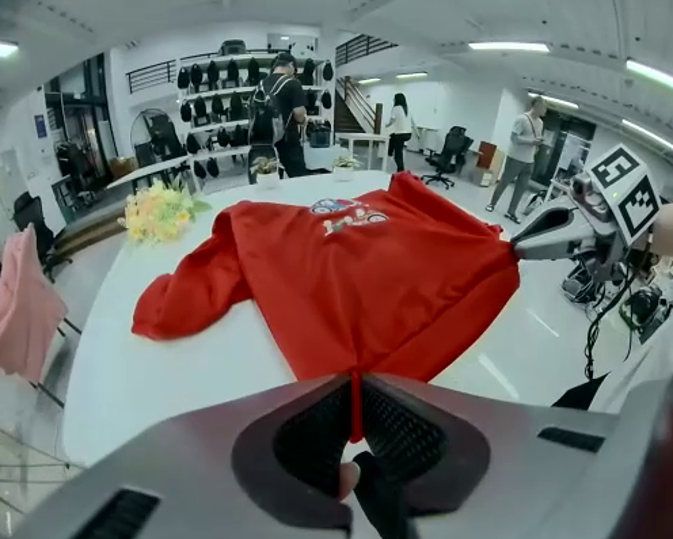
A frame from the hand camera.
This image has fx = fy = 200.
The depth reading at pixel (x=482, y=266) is 7.9 inches.
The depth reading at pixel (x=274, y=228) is 11.2 inches.
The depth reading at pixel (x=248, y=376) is 6.3 inches.
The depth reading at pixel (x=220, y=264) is 10.1 inches.
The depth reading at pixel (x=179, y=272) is 8.7 inches.
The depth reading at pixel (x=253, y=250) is 9.7 inches.
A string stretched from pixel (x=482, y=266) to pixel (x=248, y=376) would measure 10.4 inches.
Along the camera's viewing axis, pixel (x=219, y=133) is 85.4 inches out.
